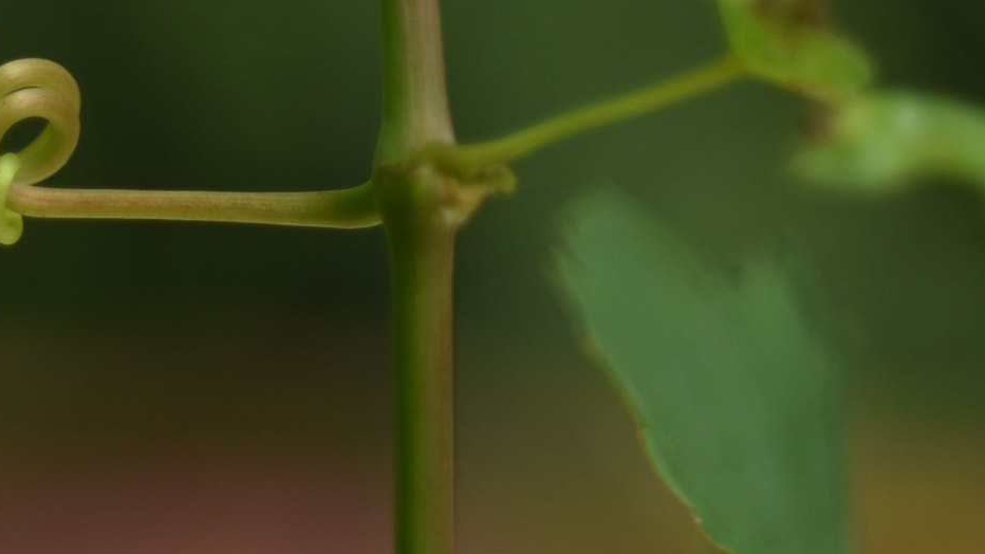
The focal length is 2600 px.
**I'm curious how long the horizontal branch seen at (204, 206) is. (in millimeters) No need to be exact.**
I'd say 22mm.

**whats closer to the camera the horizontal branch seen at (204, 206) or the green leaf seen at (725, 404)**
The horizontal branch is in front.

